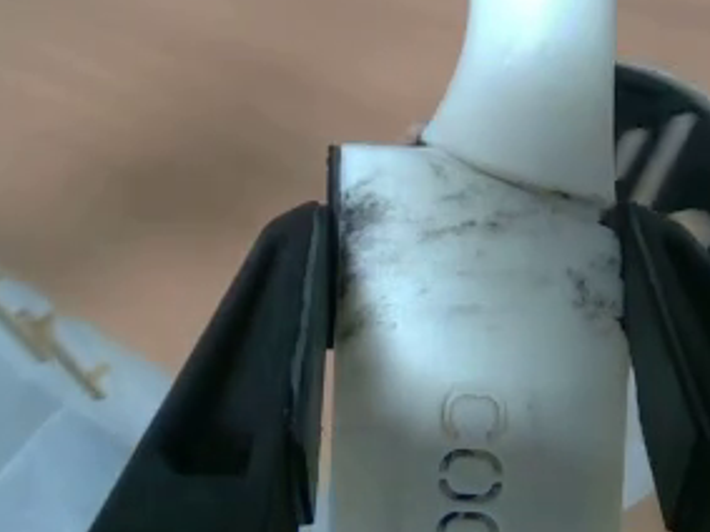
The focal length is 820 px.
1. What distance separates point (292, 239) from point (442, 520) (centimetres)? Leave out the unit.
5.1
2. How far is point (299, 144) from where the picture was taken (centimetres)? Leave out the unit.
69.8
3. Tell me the distance from the viewpoint to point (686, 38). I need it in centimetres. Leave out the unit.
67.9
